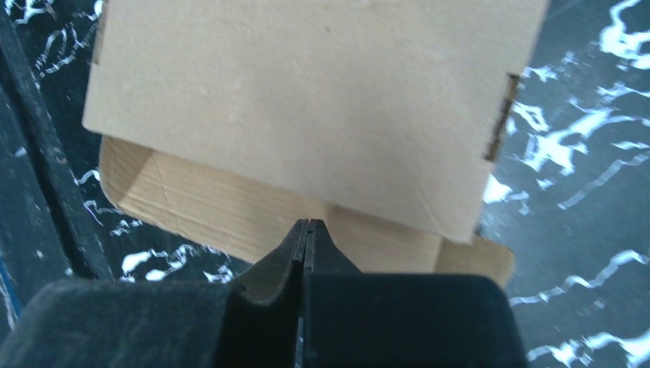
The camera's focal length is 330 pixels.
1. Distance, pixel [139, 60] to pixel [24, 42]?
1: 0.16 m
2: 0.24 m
1
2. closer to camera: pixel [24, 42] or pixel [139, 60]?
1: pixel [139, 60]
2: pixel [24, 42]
1
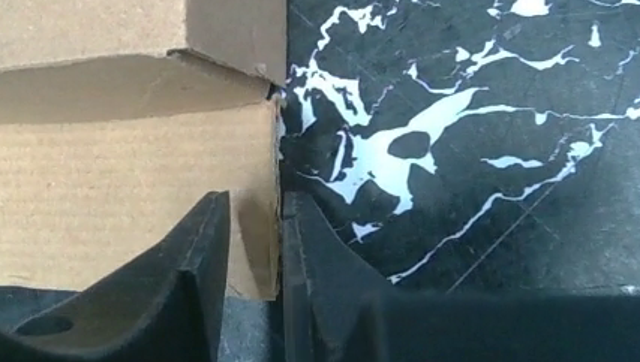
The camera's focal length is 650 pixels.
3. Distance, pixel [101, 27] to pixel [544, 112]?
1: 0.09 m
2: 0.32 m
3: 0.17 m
1
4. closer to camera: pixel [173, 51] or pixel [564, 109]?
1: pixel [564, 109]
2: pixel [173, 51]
2
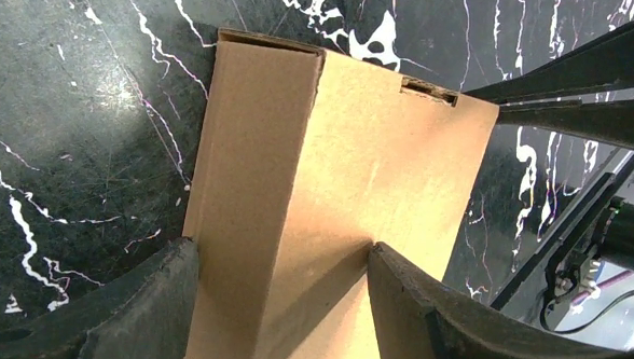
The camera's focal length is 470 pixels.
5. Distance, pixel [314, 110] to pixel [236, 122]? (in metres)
0.03 m
